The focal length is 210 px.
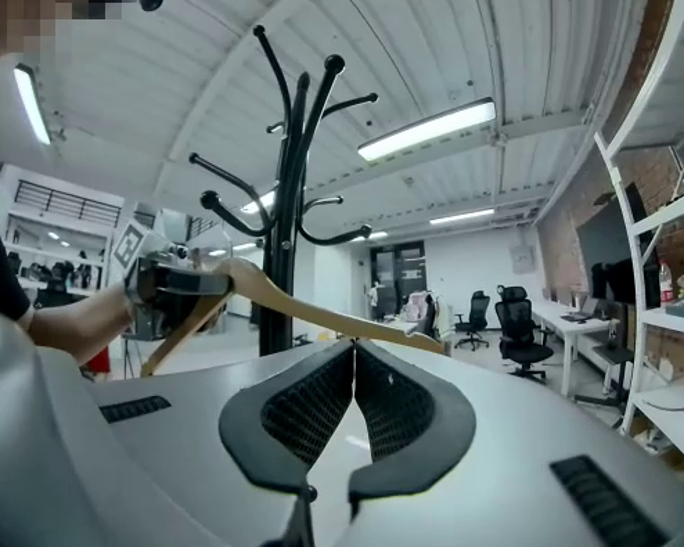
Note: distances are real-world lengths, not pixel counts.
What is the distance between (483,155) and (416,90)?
1.484m

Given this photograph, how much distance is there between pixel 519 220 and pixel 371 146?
14.015 ft

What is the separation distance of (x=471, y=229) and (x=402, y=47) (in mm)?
4283

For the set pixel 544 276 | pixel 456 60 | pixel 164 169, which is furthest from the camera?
pixel 544 276

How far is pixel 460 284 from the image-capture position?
4.588 meters

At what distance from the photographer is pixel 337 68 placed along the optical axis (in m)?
0.152

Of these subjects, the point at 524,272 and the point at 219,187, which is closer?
the point at 219,187

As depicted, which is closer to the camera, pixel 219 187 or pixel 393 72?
pixel 393 72

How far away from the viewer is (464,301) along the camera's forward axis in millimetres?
4544

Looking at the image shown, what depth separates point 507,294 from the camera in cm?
224.6

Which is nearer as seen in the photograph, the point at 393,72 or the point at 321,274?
the point at 393,72

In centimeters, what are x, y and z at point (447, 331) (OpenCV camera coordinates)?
(135.7, 78.7, 253.5)

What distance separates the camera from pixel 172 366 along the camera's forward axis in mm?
2675

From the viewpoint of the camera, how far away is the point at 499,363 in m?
2.688

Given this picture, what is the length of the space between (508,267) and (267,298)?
5.387 metres

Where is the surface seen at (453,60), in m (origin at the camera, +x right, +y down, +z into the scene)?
(0.839, -1.567, 0.947)

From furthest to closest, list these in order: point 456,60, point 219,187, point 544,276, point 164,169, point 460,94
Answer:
1. point 544,276
2. point 219,187
3. point 164,169
4. point 460,94
5. point 456,60

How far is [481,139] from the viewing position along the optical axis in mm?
1686

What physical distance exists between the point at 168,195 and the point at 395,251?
494.4 cm

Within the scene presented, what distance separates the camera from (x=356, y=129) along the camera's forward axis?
1862 millimetres

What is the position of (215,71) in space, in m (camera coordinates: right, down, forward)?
(-1.034, -1.525, 1.033)

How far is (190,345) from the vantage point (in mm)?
3792

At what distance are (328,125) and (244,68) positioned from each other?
0.977 m
